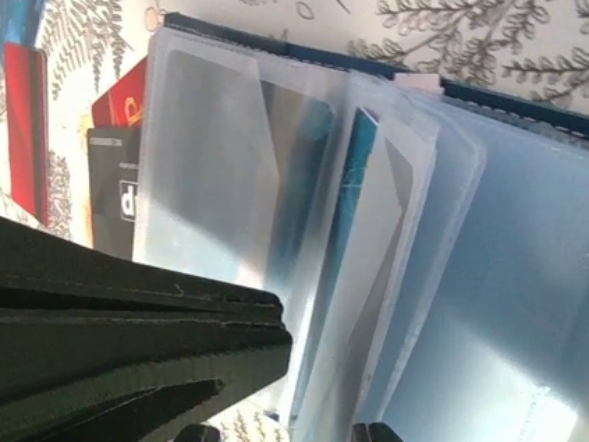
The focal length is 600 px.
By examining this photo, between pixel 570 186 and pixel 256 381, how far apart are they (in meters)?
0.068

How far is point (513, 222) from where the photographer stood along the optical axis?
97 mm

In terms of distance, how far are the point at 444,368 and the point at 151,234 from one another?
104mm

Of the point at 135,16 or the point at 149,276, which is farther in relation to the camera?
the point at 135,16

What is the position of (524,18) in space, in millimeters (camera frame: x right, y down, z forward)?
(42, -37, 111)

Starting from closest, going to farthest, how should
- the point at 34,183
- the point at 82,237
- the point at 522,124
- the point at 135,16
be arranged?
the point at 522,124 → the point at 135,16 → the point at 82,237 → the point at 34,183

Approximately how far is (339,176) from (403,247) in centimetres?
3.8

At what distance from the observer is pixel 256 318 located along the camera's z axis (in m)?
0.115

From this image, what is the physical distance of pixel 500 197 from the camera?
0.098 meters

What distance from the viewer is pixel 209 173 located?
163 mm

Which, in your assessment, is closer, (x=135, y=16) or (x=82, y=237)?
(x=135, y=16)

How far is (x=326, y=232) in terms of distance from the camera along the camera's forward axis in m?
0.139

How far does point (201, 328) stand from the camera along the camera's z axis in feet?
0.347

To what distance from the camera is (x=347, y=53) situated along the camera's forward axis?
0.142 metres

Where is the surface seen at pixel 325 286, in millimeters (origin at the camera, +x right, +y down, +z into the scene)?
(7, 15, 138)

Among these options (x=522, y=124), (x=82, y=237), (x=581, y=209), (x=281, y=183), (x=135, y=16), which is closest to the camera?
(x=581, y=209)

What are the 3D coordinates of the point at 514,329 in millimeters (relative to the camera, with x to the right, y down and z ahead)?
(36, 18, 99)

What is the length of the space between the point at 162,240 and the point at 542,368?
0.115m

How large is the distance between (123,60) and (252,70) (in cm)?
9.1

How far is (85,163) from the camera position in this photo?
257 millimetres

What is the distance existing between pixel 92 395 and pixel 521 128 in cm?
8.3

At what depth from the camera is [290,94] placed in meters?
0.144

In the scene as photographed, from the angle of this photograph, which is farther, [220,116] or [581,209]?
[220,116]
